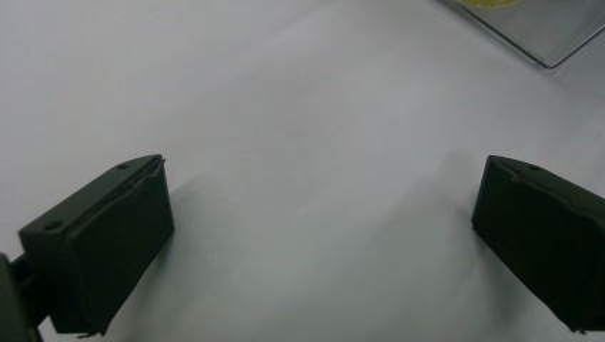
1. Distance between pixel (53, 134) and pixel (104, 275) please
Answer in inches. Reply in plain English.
2.7 inches
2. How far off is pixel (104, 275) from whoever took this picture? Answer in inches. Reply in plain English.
Somewhere near 2.5 inches.
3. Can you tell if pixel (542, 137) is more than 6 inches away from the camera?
nope
